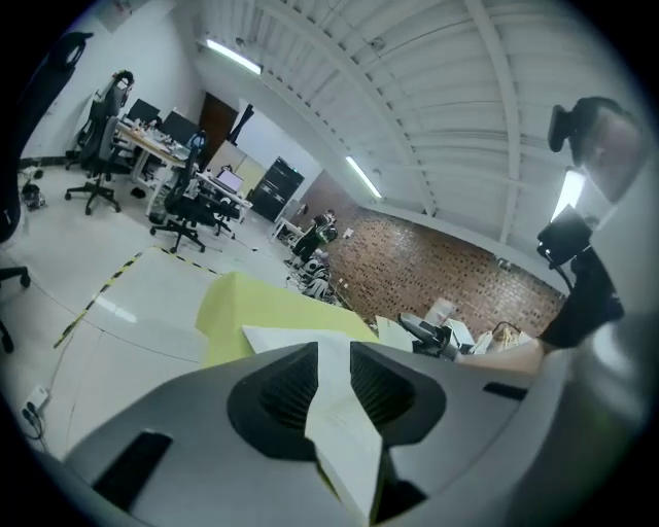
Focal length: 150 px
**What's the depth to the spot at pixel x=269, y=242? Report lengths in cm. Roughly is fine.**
418

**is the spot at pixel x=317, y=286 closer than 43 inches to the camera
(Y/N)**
N

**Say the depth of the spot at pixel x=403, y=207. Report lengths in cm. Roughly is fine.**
365

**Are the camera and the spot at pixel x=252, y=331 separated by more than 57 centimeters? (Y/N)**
N

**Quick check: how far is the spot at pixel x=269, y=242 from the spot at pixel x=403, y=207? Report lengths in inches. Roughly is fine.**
147

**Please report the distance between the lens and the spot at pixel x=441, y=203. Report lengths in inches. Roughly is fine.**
104

